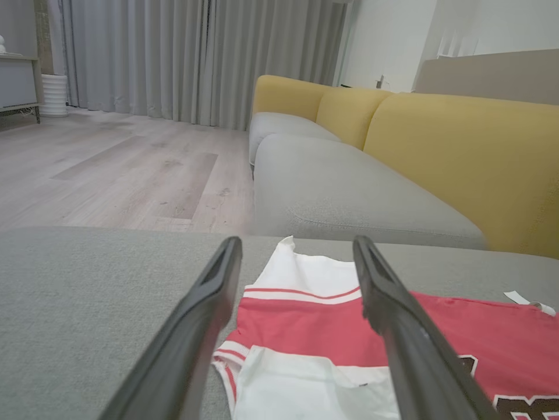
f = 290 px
dist the spot at (103, 178) to the spot at (442, 102), in feet? -> Best guess: 5.4 ft.
dist the spot at (342, 144) to the spot at (37, 118), in feet? -> Best guess: 8.3 ft.
dist the spot at (507, 199) to the spot at (365, 24), in feet? -> Best guess: 8.5 ft.
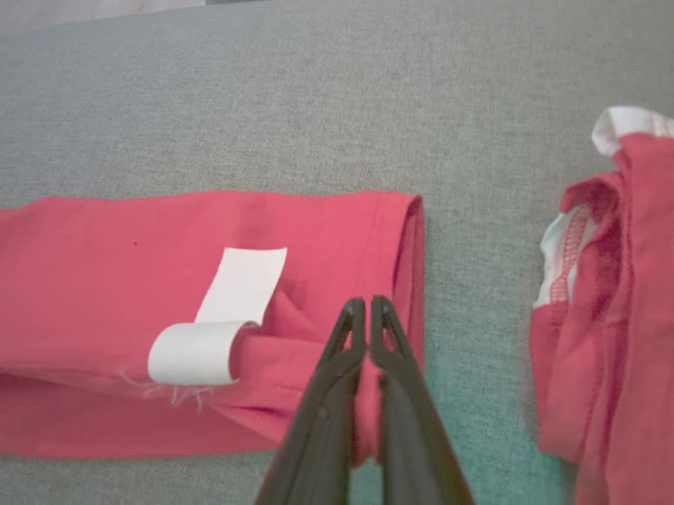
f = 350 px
dist the spot at (63, 130) to the spot at (215, 253), in feet? -> Best guess: 0.6 ft.
dist the spot at (24, 172) to the spot at (352, 37), in feet? -> Best guess: 0.8 ft.
dist the spot at (295, 261) to the spot at (668, 452), in feet? -> Best guess: 0.4 ft.
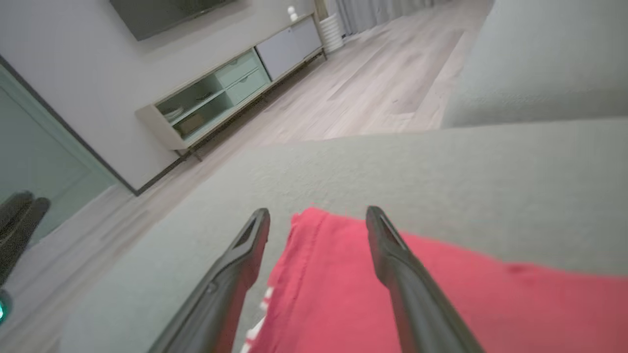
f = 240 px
dist the spot at (377, 117) to the spot at (85, 43), in feet? -> Best guess: 6.5 ft.
dist the spot at (341, 254) to the spot at (429, 14), in feet? -> Best guess: 10.9 ft.
dist the spot at (431, 33) to the spot at (382, 255), in feet? -> Best guess: 8.2 ft.
